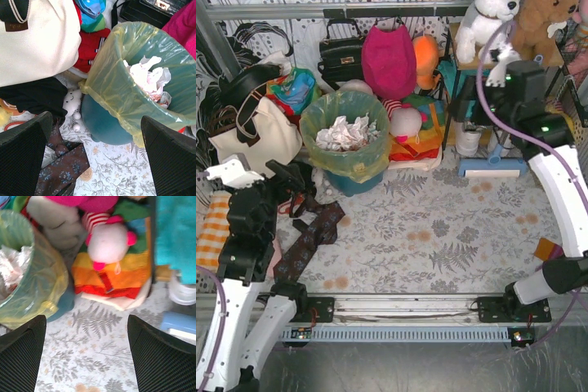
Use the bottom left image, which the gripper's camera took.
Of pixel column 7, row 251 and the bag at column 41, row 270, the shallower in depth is the bag at column 41, row 270.
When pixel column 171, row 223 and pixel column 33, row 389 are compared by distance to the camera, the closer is pixel column 33, row 389.
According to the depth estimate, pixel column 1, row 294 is 43.3 centimeters from the camera.
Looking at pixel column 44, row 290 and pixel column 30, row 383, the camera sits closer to pixel column 30, row 383.
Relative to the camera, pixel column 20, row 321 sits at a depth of 40.3 centimeters.
